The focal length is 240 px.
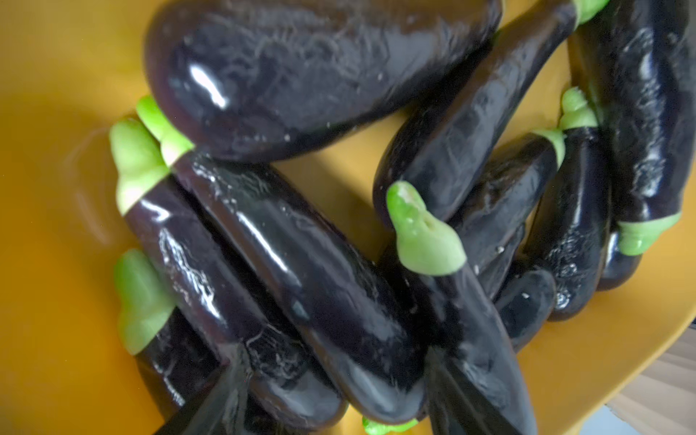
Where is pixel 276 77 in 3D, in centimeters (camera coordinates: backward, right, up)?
(-6.6, -1.7, 3.6)

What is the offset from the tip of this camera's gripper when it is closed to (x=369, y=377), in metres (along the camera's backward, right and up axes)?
(0.002, 0.012, -0.005)

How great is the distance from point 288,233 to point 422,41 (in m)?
0.078

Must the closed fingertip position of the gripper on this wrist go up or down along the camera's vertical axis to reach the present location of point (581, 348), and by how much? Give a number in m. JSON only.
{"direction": "down", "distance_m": 0.036}

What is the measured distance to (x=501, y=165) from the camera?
0.442 feet

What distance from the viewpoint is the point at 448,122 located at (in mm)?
106

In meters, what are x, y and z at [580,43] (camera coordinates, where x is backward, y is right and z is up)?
(-0.143, 0.142, 0.097)

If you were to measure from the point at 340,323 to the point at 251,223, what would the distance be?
0.152 ft

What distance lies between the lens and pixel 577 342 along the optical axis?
181mm

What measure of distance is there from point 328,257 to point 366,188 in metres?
0.056

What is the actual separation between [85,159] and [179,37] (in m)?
0.069

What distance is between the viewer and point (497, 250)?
0.426 feet

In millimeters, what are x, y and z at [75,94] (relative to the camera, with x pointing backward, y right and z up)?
(-89, -96, 43)

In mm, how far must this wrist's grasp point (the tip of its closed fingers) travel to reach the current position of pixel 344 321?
16

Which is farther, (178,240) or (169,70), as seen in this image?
(178,240)

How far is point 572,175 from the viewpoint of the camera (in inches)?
6.25

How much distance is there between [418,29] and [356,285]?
0.088 m

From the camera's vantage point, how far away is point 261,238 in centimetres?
8.1

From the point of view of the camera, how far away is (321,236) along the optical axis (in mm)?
92

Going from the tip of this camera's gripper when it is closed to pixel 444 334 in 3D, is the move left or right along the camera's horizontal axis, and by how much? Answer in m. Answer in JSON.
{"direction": "right", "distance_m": 0.041}

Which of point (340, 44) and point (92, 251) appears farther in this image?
point (92, 251)

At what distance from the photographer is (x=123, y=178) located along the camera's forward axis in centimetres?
8.3

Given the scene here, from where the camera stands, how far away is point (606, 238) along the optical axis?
0.544ft

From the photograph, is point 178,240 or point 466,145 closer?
point 178,240

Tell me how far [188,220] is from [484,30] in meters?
0.141
